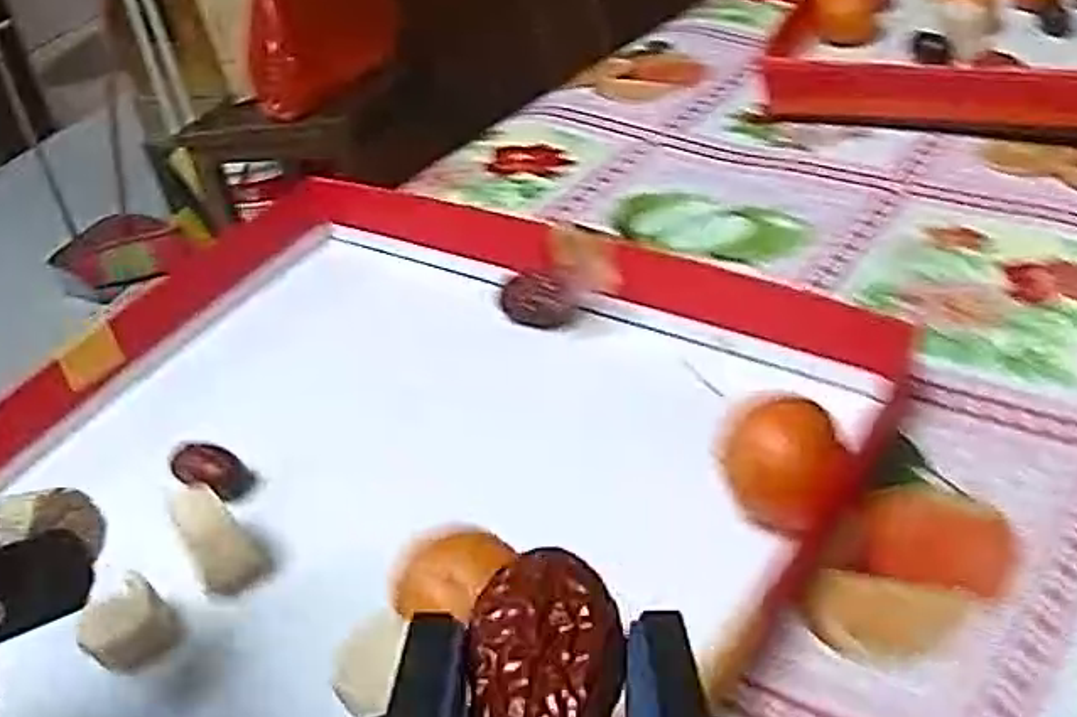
(1) If the wrinkled red-brown date at (544, 625) drifted to the right in the image, would it gain clearance from the orange at (779, 449)?
Solution: no
(2) If the photo is rotated 90 degrees clockwise, which ends up farther right: the wrinkled red-brown date at (544, 625) or the orange at (779, 449)?
Solution: the orange
(3) Dragging both straight at the camera, does the wrinkled red-brown date at (544, 625) reach it after the orange at (779, 449)?
Solution: no
(4) Tap the orange at (779, 449) on its left side, camera view. Does the orange at (779, 449) end up farther or closer, relative to the wrinkled red-brown date at (544, 625)?
Solution: farther
(5) To get the wrinkled red-brown date at (544, 625) sharp after focusing on the orange at (779, 449), would the focus have to move farther out?
Solution: no
